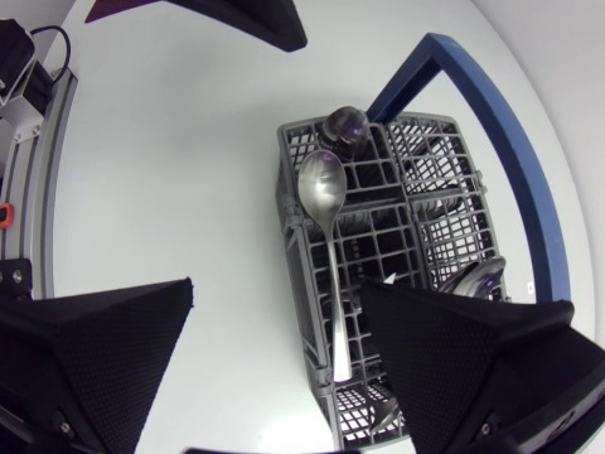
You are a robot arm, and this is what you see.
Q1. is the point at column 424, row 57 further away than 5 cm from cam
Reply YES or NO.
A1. YES

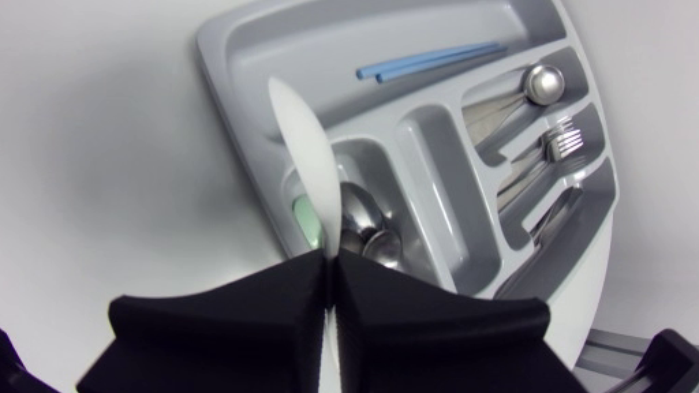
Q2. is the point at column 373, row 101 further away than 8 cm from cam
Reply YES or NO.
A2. YES

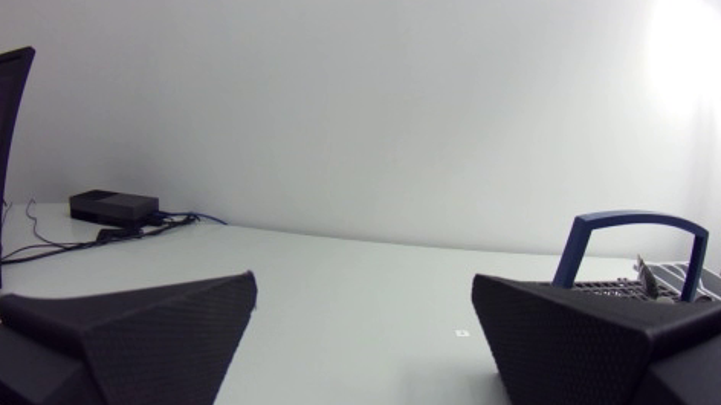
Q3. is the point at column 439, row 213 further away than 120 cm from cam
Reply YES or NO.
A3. NO

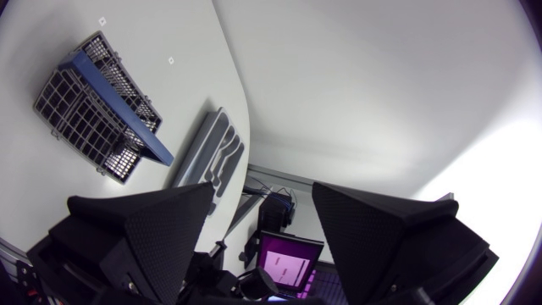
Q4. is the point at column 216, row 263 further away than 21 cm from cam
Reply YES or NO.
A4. YES

